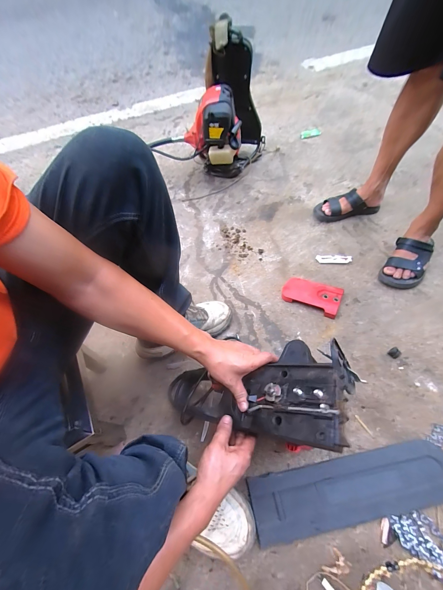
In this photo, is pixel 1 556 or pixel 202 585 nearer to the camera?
pixel 1 556

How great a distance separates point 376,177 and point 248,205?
466mm

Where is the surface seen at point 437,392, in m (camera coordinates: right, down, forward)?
(0.504, 0.227, 0.543)

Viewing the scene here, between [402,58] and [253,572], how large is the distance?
53.05 inches

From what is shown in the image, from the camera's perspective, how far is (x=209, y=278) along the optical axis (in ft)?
2.715

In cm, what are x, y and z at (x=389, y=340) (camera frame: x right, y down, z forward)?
(45.0, 12.3, 62.5)

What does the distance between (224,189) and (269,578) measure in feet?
3.951

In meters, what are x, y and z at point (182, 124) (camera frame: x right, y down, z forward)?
(-0.248, -1.095, 1.496)

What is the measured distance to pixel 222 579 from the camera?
1.375ft

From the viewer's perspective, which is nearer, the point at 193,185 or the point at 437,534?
the point at 437,534

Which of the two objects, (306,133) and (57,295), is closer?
(57,295)

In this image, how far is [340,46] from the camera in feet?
5.716

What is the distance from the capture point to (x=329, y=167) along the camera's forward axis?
109.0cm

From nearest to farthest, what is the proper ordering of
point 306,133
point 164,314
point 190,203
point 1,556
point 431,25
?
point 1,556 < point 164,314 < point 431,25 < point 190,203 < point 306,133

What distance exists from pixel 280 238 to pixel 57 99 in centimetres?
211.3

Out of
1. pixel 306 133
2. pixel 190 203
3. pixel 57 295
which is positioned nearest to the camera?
pixel 57 295

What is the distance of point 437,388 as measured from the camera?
21.53 inches

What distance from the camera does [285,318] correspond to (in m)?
0.697

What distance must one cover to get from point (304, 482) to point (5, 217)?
635mm

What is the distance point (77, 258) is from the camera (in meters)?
0.300

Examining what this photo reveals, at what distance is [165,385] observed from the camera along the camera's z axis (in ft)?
2.017

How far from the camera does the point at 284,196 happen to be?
101.3 centimetres

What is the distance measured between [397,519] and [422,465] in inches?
4.26
